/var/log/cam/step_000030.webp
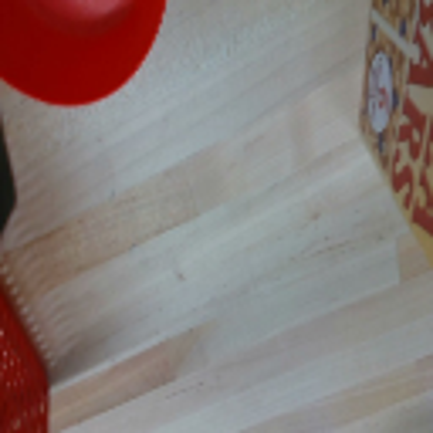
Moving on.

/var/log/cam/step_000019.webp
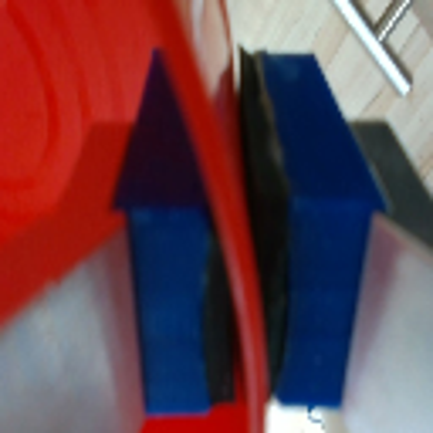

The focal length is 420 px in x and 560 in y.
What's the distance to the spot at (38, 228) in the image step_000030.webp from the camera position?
29.4 cm.
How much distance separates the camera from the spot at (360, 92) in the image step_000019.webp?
57.3 cm.
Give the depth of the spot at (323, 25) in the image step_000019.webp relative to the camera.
54.1 cm.
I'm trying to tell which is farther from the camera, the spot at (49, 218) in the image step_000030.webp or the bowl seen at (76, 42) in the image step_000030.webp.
The spot at (49, 218) in the image step_000030.webp.
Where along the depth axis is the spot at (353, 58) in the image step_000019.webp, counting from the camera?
55.5 cm.
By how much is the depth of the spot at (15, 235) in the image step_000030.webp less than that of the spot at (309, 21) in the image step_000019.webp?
24.6 cm.
